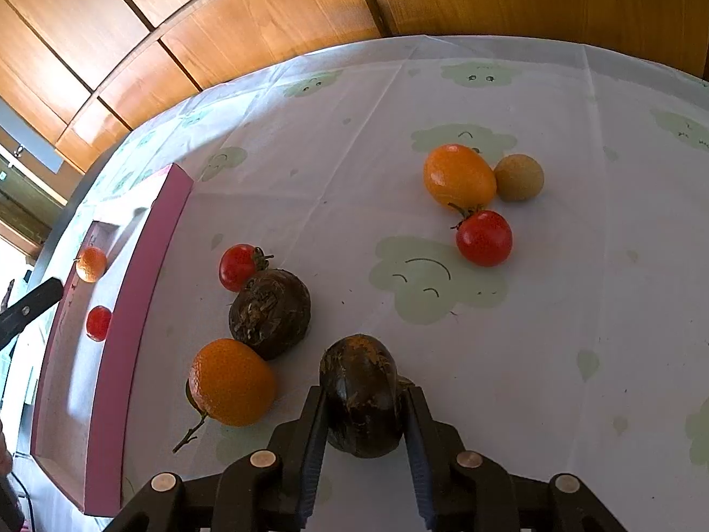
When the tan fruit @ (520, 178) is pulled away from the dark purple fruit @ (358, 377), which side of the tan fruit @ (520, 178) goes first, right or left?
Right.

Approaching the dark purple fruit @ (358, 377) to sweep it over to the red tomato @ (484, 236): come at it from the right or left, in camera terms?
Left.

